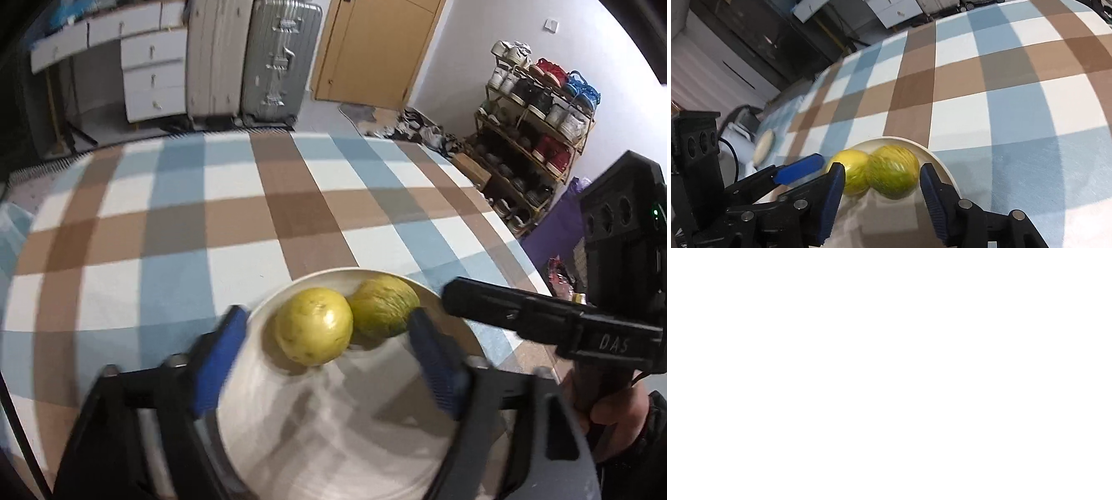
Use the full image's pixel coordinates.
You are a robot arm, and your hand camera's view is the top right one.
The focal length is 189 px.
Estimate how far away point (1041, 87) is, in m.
0.141
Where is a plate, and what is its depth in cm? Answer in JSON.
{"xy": [941, 168], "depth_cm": 14.1}
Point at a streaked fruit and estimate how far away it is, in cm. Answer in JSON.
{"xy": [892, 171], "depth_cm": 15.3}
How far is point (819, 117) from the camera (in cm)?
38.6
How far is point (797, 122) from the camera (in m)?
0.450
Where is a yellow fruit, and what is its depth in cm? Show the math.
Pixel: (853, 171)
Opposite edges: (847, 149), (847, 196)
Size in the image = 196 - 149 = 47 px
Physical size ≈ 4.9 cm
Distance = focal length * physical size / size in the image = 189 * 4.9 / 47 = 19.7 cm
